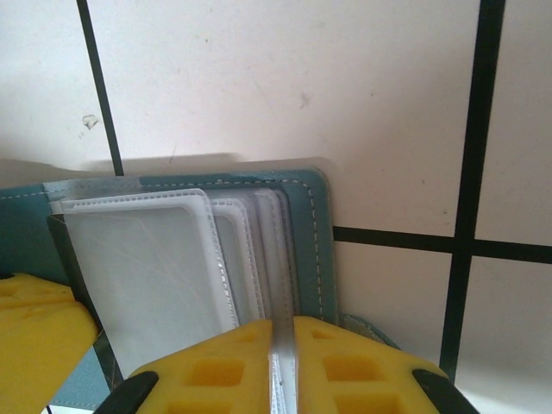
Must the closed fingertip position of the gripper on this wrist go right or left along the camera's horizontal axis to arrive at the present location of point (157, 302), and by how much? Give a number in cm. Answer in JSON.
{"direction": "left", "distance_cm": 4.1}

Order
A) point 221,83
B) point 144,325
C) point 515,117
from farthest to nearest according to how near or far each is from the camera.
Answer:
1. point 144,325
2. point 221,83
3. point 515,117

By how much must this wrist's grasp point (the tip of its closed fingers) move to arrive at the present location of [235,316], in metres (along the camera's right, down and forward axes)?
(-0.014, -0.003, 0.006)

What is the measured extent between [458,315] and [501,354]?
1.3cm

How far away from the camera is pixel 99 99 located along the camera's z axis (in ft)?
0.338

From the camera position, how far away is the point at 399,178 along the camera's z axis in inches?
2.96

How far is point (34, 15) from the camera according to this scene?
102mm

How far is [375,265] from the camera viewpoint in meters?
0.084

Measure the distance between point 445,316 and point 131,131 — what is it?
0.100 m

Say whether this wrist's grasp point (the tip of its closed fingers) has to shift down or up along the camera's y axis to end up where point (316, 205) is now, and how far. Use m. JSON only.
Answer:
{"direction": "up", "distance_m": 0.036}

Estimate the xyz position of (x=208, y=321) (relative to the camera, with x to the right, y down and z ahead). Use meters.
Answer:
(-0.021, 0.034, 0.105)

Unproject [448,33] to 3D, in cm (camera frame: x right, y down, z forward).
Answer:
(3.2, -3.3, 6.3)

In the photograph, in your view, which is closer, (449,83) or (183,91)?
(449,83)

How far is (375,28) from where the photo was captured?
0.067 m

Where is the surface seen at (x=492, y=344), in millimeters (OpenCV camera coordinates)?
(51, 31, 79)

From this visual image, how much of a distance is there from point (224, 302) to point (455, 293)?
0.199ft

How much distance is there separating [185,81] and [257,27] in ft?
0.080

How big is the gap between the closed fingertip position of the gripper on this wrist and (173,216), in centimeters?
4.5

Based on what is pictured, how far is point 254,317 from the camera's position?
9.6cm

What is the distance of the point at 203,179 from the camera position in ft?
0.307

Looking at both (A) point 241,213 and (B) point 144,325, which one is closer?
(A) point 241,213

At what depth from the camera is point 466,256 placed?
0.075 m

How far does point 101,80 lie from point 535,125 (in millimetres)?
109

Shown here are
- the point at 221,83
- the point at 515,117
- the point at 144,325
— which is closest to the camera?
the point at 515,117

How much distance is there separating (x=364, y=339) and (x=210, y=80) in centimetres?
7.2

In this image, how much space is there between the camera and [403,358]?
6.6 cm

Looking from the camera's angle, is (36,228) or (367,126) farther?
(36,228)
